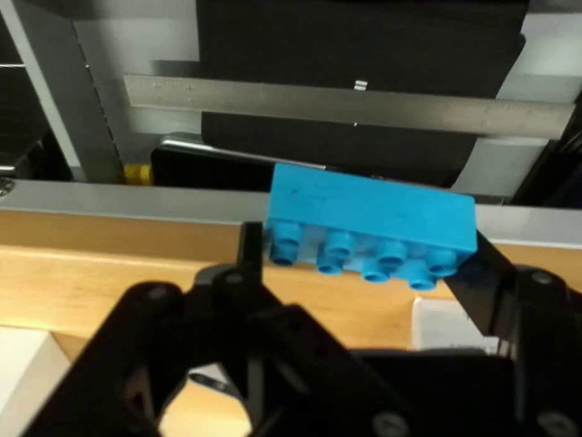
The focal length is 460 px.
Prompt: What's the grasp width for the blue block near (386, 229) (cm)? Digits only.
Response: 3.4

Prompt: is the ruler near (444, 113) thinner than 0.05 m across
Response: Yes.

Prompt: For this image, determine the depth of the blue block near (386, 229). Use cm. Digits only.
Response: 13.9

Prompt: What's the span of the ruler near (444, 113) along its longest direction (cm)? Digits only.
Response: 30.5

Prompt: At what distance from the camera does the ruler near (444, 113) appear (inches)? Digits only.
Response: 11.9

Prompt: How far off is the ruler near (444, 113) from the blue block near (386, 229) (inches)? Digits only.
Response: 7.7

